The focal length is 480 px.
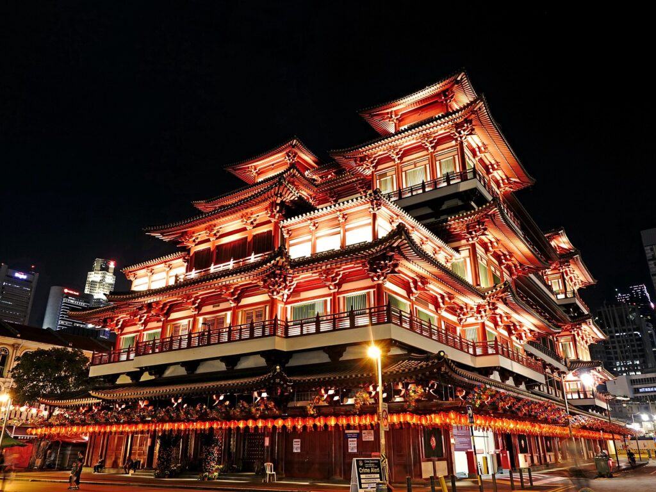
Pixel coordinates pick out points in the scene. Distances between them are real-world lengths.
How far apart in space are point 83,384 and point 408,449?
1683 inches

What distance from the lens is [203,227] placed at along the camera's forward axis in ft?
132

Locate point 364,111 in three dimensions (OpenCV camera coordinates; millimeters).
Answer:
(3511, -12854, 45375)

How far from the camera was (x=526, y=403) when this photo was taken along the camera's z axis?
28672 millimetres

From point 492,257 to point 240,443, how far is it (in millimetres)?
24415

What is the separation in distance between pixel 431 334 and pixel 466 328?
6112mm

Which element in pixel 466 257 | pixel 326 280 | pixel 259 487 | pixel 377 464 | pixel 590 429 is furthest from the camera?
pixel 590 429

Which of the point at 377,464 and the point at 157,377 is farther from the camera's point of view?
the point at 157,377

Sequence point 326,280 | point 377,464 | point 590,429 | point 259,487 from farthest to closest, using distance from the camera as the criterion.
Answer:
point 590,429 > point 326,280 > point 259,487 > point 377,464

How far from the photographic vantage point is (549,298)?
50875 millimetres

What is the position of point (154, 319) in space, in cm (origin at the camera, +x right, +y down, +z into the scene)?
(-1439, 612, 3938)

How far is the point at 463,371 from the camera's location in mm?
26250

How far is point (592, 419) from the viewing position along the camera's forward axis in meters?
45.4

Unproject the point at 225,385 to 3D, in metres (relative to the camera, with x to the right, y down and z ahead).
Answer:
(-6.22, 8.43, 28.80)

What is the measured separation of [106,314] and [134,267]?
22.0ft

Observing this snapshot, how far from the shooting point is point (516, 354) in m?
36.2

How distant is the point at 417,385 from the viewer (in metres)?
24.2

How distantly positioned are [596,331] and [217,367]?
167 feet

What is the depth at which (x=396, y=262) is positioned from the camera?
28.1 meters

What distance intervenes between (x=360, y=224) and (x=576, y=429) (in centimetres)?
2775

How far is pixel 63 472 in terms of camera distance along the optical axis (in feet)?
122

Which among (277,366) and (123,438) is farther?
(123,438)
